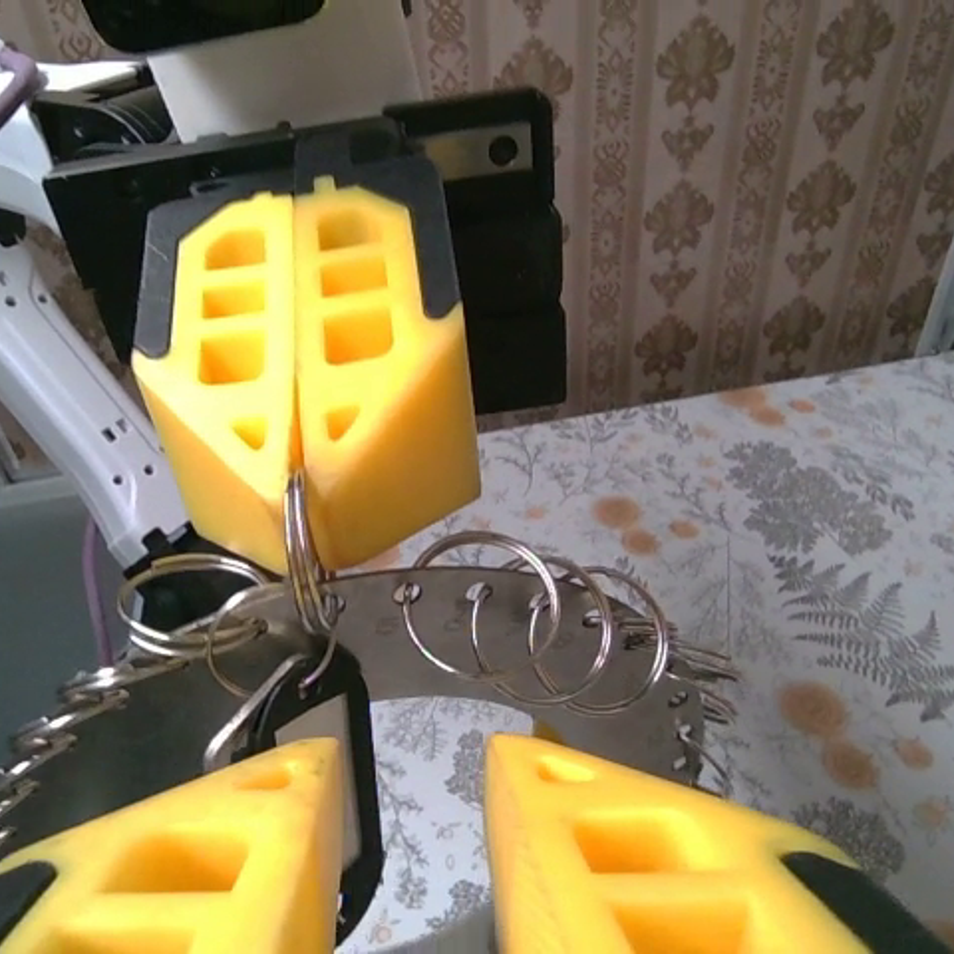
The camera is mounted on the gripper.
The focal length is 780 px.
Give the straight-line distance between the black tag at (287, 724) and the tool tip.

About 3.2 cm

